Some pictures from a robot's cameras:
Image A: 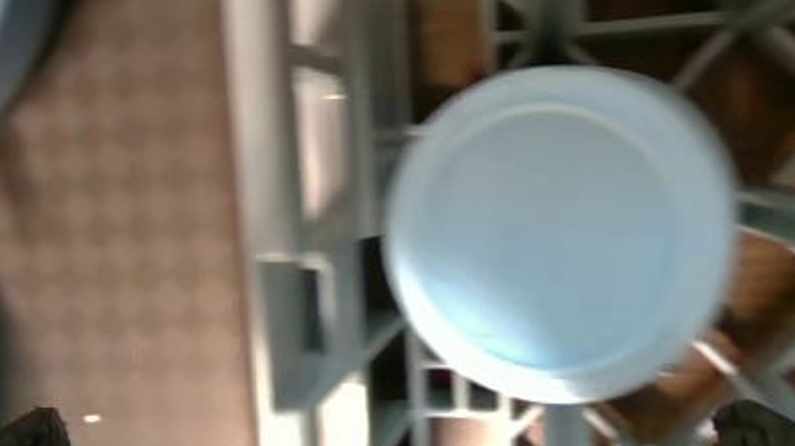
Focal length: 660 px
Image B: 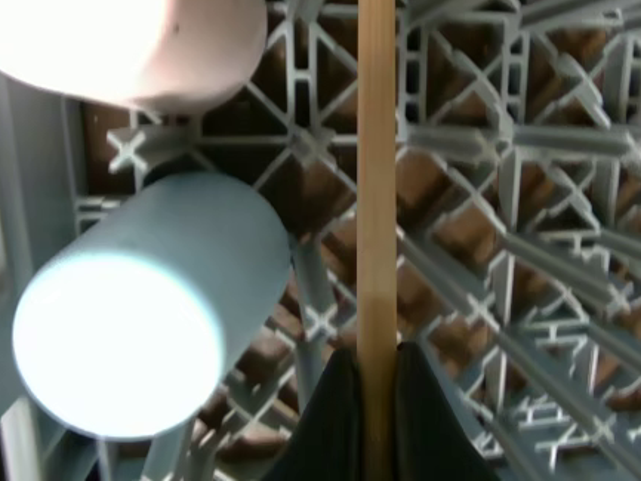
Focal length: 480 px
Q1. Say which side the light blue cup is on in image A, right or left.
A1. Right.

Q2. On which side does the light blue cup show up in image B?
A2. Left.

